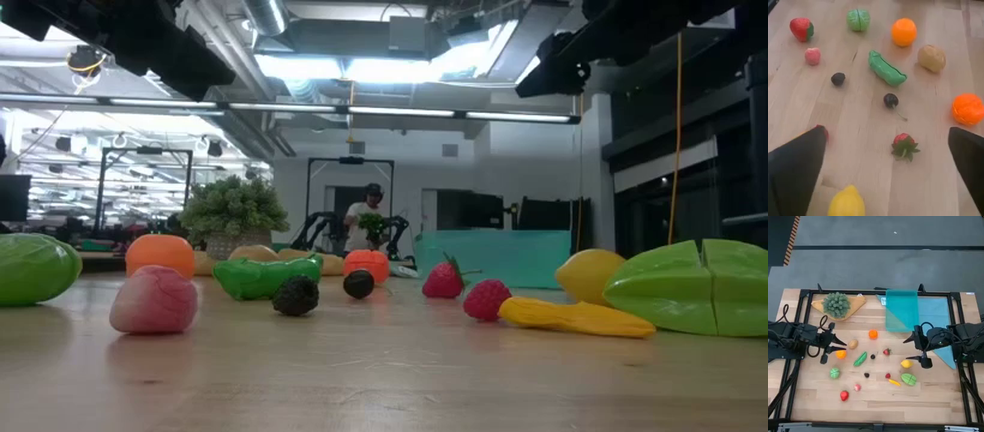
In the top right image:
how far should the hand go to the side and up or down to be in front of the lemon at <847, 201>
In centimetres, please.
left: 3.1 cm and down: 12.3 cm
What forward distance along the tool axis separates the fingertips from the lemon at <847, 201> (centimetres)?
approx. 7.1 cm
